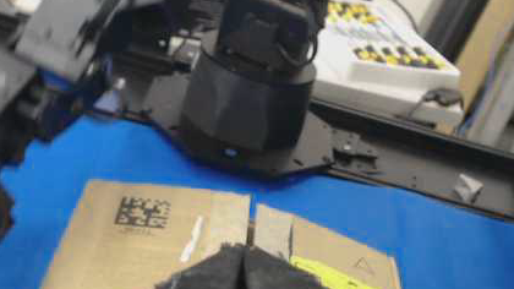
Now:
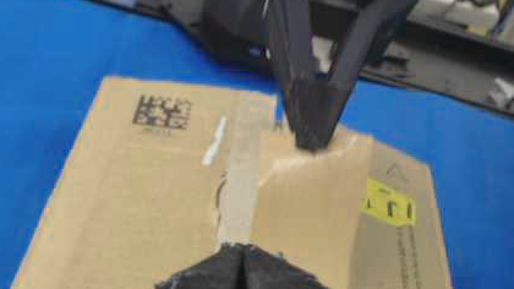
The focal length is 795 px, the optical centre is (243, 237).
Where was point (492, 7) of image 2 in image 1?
[457, 106]
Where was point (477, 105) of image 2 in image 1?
[444, 200]
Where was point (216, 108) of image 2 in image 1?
[193, 207]
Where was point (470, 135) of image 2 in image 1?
[437, 228]
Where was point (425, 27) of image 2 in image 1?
[392, 126]
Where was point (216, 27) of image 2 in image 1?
[193, 129]
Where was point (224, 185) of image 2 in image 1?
hidden
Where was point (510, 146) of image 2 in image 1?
[476, 238]
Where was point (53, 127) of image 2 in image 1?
[37, 227]
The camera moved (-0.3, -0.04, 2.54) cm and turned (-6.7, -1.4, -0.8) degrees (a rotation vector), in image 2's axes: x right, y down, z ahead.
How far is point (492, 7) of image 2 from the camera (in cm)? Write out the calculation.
In image 1: (457, 106)
Lens distortion: small
With the camera's turn undone = (457, 106) rotated by (6.7, 1.4, 0.8) degrees = (487, 10)
Parallax in x = 487 - 492 = -5 px, too small to triangulate
Depth ≈ 125.5 cm
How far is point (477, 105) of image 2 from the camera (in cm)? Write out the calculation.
In image 1: (444, 200)
Lens distortion: small
With the camera's turn undone = (444, 200) rotated by (6.7, 1.4, 0.8) degrees = (469, 108)
Parallax in x = 469 - 477 = -8 px, too small to triangulate
Depth ≈ 84.0 cm
